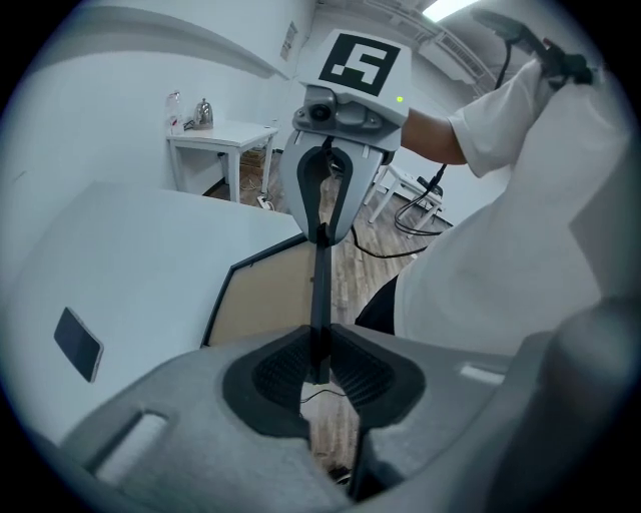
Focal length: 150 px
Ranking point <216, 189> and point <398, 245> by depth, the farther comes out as point <398, 245>.
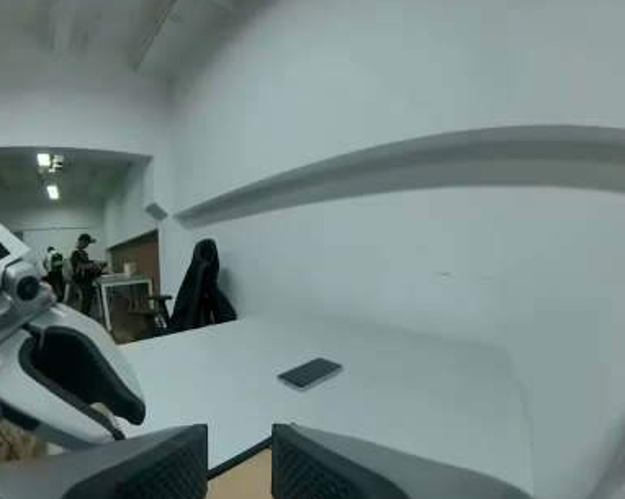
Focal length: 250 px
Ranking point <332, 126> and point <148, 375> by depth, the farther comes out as point <332, 126>.
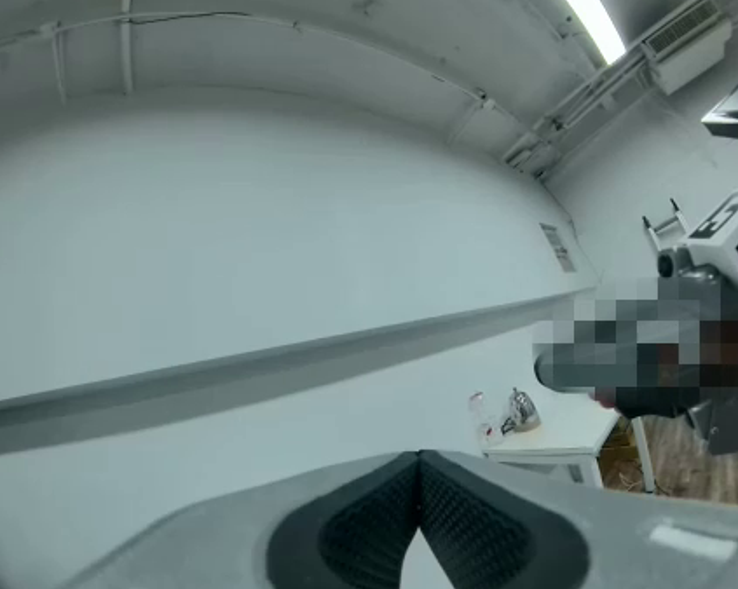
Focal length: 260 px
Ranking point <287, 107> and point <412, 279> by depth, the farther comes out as point <287, 107>.
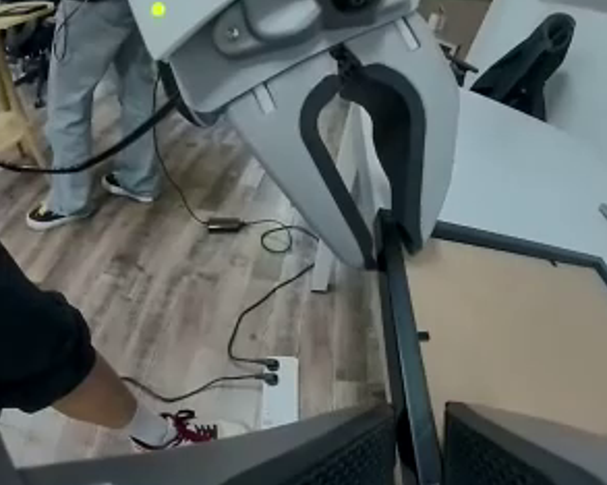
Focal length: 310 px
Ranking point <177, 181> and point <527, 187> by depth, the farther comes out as point <177, 181>.
